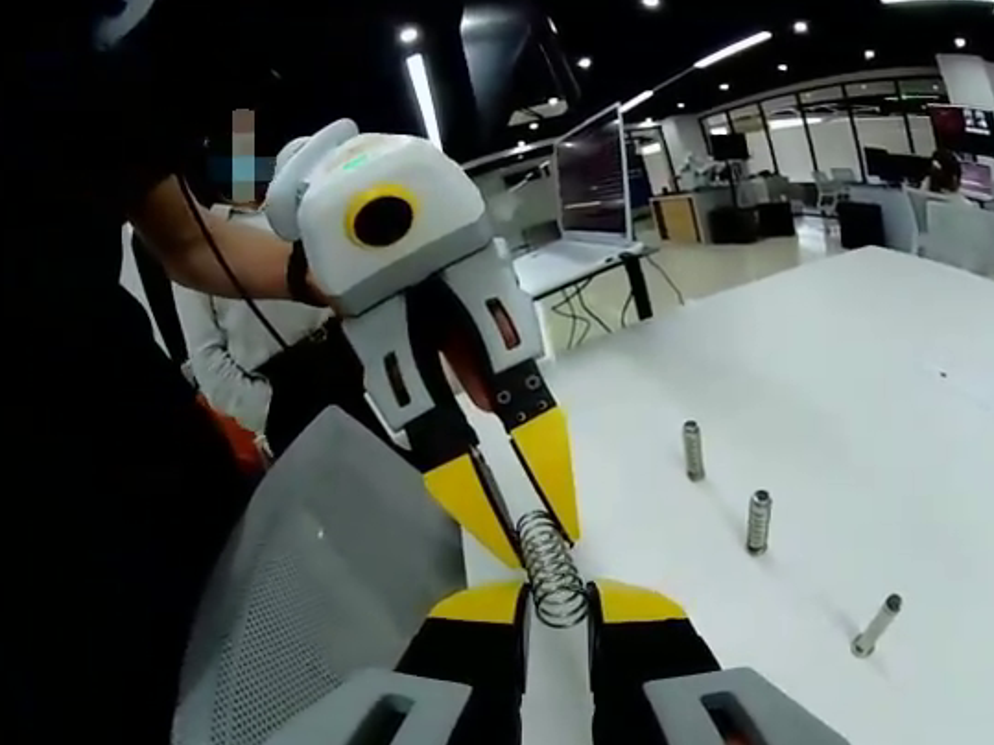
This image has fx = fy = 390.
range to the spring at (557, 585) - 11 cm.
